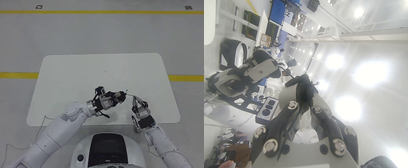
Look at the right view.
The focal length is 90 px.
Compute the depth of point (385,129) in camera coordinates. (in m) Leave out the unit. -> 2.99
How far into the scene is point (314,4), counting from the camera in m? Leave out the unit. -> 4.97
I want to know how far point (225,157) is from point (291,35). (in m) Leave out the unit. -> 7.17
